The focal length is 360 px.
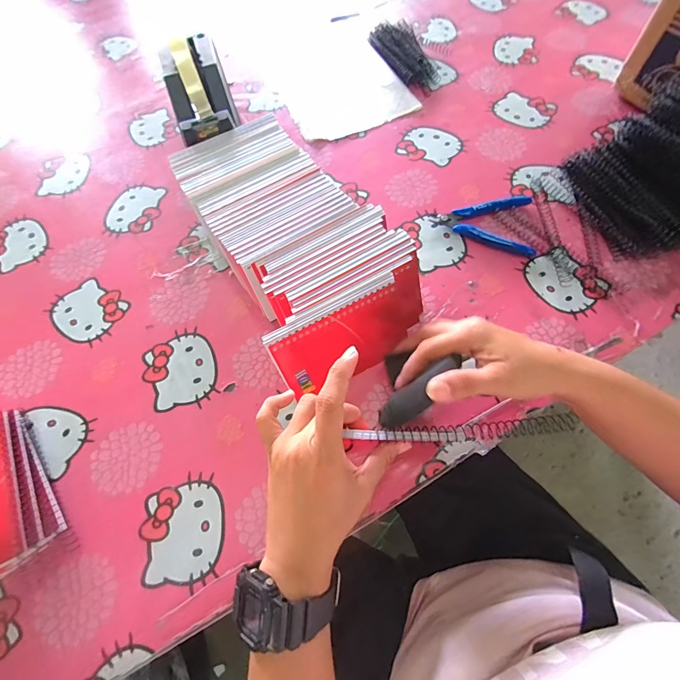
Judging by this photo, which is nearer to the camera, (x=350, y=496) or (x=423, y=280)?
(x=350, y=496)

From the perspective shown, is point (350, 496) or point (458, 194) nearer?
point (350, 496)

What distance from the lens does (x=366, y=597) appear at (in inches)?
19.25

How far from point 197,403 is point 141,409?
0.187ft

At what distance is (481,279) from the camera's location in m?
0.409

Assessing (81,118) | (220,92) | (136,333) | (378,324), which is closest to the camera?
(378,324)

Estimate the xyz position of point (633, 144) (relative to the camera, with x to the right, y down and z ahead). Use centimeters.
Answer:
(33.4, -22.2, 40.9)

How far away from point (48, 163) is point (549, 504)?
2.648 ft

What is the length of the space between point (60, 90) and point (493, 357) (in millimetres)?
809

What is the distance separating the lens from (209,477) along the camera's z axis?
13.25 inches

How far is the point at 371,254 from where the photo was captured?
34.2cm

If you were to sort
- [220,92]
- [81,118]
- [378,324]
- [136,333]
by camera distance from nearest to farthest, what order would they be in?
1. [378,324]
2. [136,333]
3. [220,92]
4. [81,118]

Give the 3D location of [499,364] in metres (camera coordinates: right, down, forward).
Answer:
(0.114, 0.017, 0.258)

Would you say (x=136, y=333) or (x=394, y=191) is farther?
(x=394, y=191)

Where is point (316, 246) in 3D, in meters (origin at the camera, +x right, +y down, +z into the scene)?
(-0.023, -0.092, 0.352)

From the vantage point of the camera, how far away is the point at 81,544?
31.3 cm

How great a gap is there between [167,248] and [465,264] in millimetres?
362

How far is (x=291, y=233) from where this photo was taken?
0.359 m

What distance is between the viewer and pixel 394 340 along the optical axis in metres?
0.368

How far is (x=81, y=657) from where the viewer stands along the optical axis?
28.3 cm

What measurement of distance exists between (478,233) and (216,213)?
29.1cm

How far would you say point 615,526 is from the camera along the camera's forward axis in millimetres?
1067

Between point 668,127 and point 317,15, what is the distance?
0.587 m
